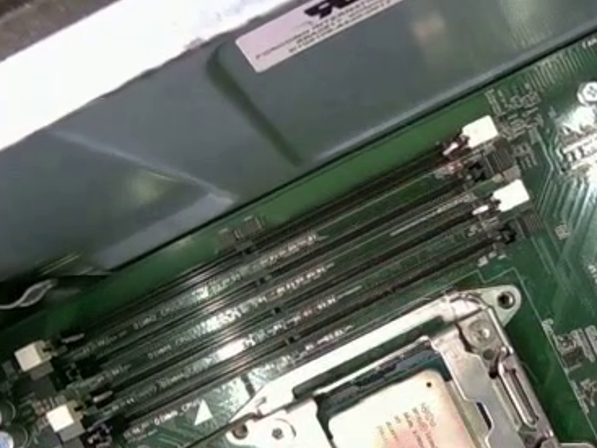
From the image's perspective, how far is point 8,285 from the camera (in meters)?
0.186

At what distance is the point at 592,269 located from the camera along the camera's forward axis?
0.193 meters

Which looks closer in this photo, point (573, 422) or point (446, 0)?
point (446, 0)

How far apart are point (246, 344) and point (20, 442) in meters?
0.079

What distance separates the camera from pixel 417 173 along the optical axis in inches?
7.81

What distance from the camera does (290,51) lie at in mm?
103

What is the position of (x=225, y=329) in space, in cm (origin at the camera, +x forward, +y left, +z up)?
(20.6, 2.3, -3.4)

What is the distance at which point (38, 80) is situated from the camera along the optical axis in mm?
59

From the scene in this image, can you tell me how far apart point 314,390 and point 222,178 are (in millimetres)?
77

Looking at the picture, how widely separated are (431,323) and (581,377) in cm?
5.1

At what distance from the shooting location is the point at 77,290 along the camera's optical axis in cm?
21.2

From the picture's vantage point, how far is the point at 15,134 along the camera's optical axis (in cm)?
5.9

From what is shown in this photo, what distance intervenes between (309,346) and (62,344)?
76 mm

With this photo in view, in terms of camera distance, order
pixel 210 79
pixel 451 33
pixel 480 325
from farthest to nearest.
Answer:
pixel 480 325 > pixel 451 33 > pixel 210 79

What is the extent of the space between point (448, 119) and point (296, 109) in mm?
80

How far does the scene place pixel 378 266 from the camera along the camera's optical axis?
0.200 metres

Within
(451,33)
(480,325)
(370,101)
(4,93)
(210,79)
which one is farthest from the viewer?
(480,325)

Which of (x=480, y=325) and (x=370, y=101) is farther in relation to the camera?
(x=480, y=325)

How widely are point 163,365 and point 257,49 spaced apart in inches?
5.40

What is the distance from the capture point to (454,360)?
19.1cm

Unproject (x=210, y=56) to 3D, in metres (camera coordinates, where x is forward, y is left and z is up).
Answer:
(0.090, 0.012, 0.023)

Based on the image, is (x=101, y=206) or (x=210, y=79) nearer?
(x=210, y=79)

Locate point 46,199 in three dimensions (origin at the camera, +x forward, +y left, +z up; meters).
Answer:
(0.127, 0.047, 0.004)
